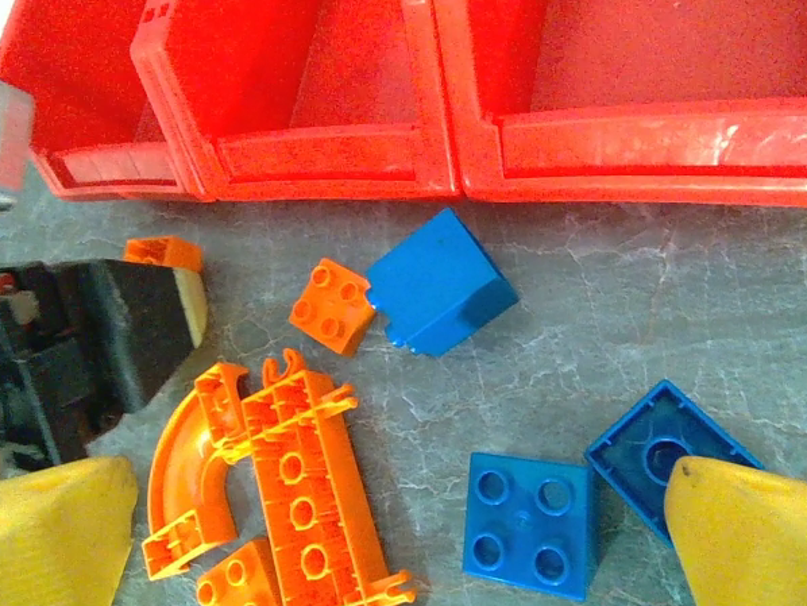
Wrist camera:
In the picture, is moving to the blue cube at (663, 429) from the centre a move towards or away from the right edge?
towards
The blue brick at (532, 531) would vanish from the frame earliest under a pan in which direction, right or left?
left
If the image were rotated by 180 degrees, would the blue cube at (663, 429) lie to the left or right of the small orange brick at (334, 312)?
left
To wedge a folded napkin into the gap between the small orange brick at (334, 312) and the blue brick at (532, 531), which side of the blue brick at (532, 531) should it go against, from the camera's view: right or left?
left
Treated as a south-up map, would the blue cube at (663, 429) lie to the north of the blue brick at (532, 531)?
no
If depth is the z coordinate along the optical axis, pointing away from the lens, is the depth of the blue brick at (532, 531) higher than that of the small orange brick at (334, 312)?
no
